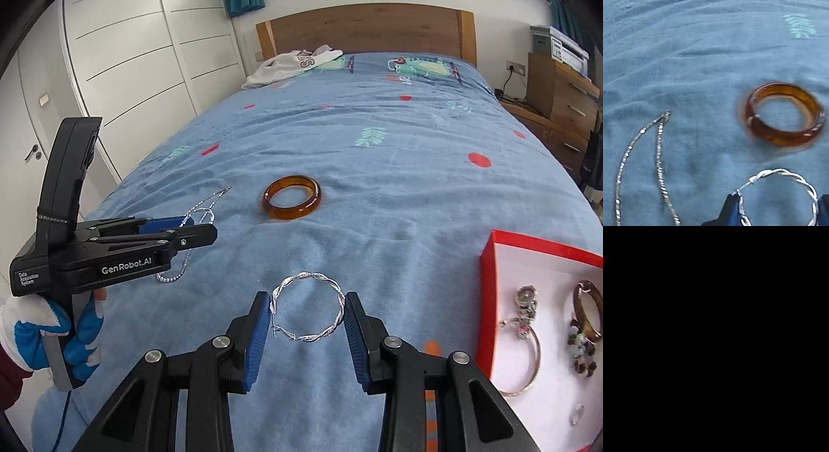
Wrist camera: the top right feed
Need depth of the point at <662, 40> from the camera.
34.6 cm, roughly.
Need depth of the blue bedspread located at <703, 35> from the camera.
34.7 cm, roughly.
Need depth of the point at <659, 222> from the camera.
17.0 cm, roughly.
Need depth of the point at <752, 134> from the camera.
21.7 cm, roughly.
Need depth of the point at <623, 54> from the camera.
32.7 cm, roughly.
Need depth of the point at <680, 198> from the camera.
18.2 cm, roughly.
